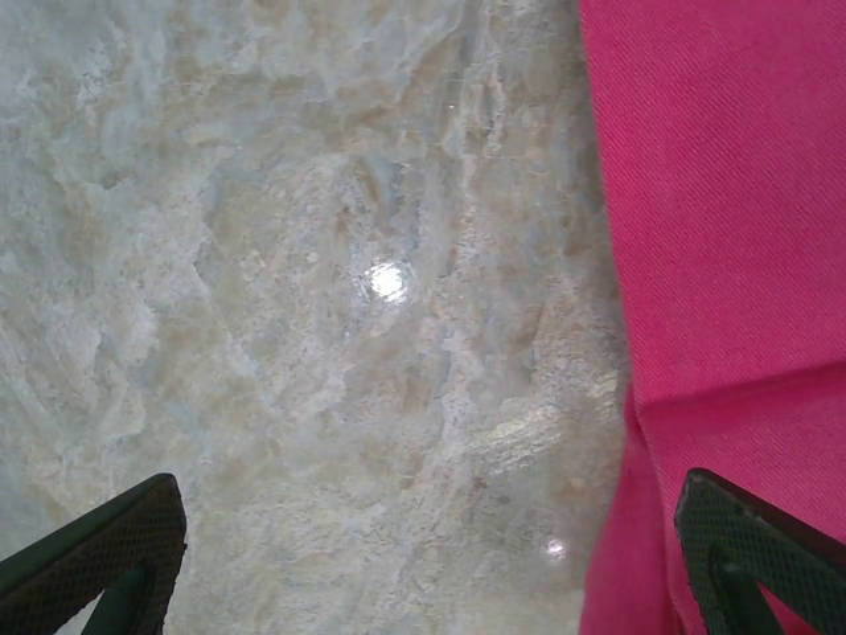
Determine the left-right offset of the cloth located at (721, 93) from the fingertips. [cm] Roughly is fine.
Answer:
Should be 10 cm right.
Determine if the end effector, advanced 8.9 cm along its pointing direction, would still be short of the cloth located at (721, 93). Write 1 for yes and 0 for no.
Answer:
1
